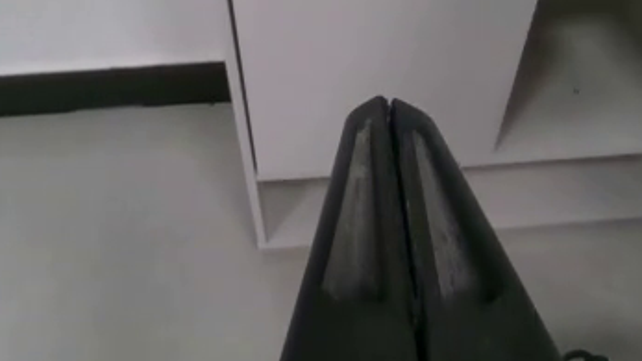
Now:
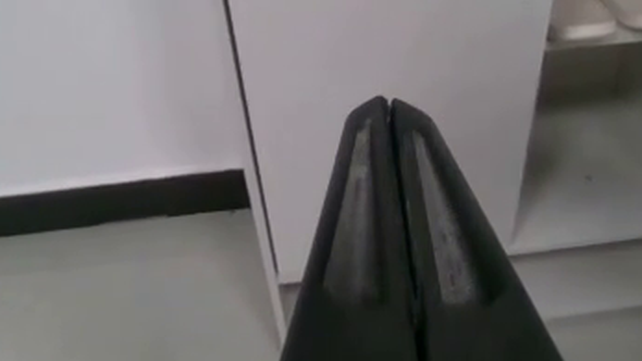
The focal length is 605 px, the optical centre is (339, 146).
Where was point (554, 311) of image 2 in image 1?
[527, 221]
